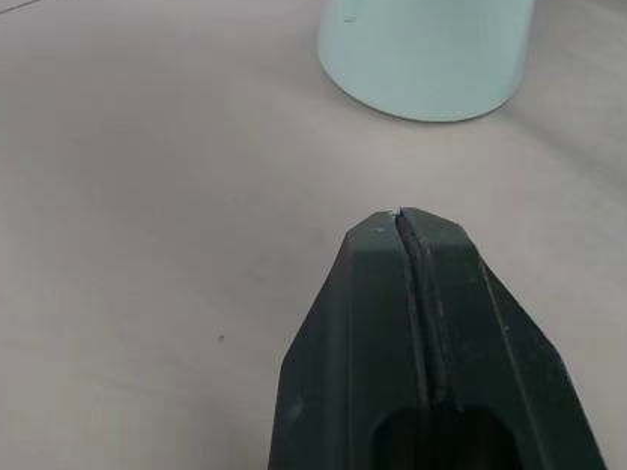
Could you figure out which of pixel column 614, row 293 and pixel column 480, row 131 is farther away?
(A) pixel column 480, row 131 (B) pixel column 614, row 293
(A)
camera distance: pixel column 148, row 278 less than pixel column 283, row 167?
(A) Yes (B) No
(A)
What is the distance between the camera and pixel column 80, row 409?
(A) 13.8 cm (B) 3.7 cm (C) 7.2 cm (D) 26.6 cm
(A)
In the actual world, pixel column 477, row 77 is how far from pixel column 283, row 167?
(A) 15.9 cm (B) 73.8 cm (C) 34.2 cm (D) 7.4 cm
(D)
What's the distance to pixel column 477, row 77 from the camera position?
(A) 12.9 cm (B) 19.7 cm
(B)
